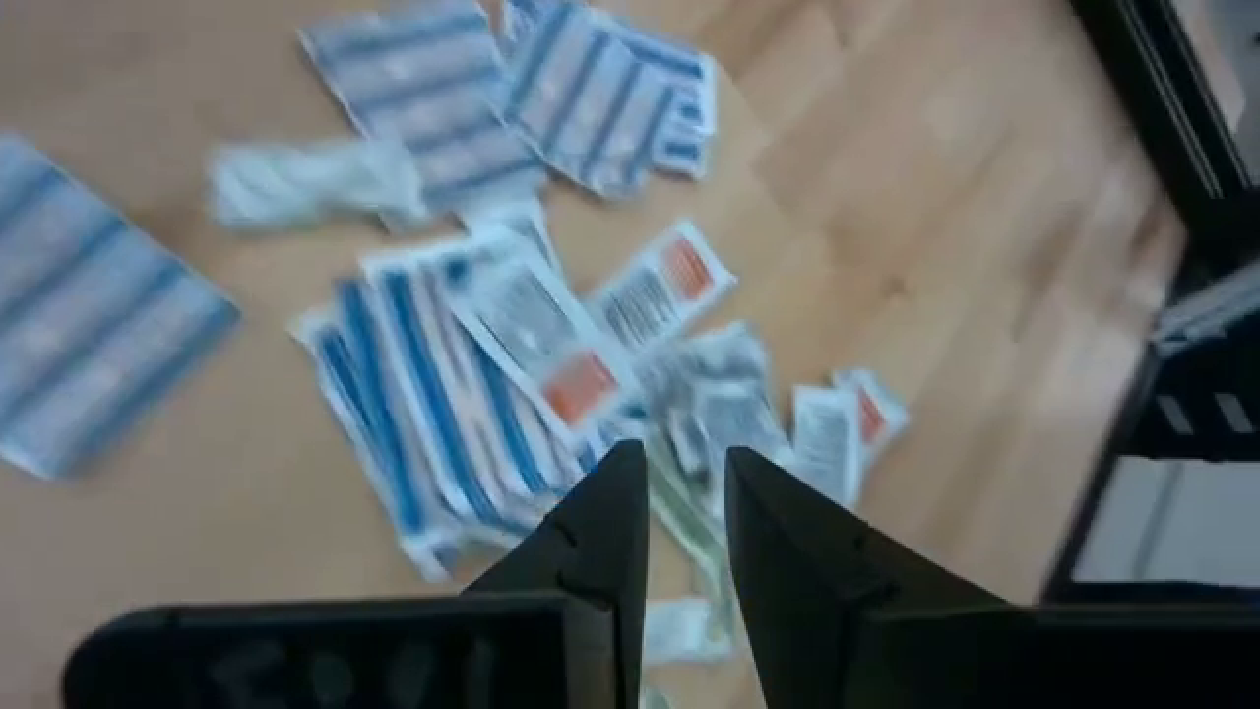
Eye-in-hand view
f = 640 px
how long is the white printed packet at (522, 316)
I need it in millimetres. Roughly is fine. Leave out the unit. 60
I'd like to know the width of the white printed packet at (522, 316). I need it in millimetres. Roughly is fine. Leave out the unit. 33
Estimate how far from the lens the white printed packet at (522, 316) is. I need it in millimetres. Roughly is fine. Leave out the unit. 200
